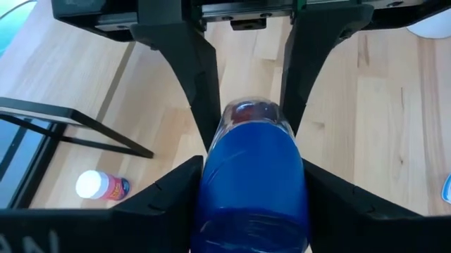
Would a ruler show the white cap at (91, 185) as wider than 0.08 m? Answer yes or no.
No.
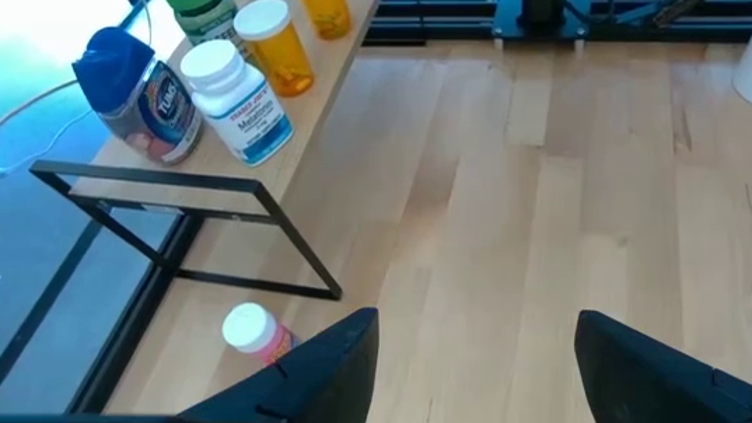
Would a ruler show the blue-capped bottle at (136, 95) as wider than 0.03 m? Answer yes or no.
Yes.
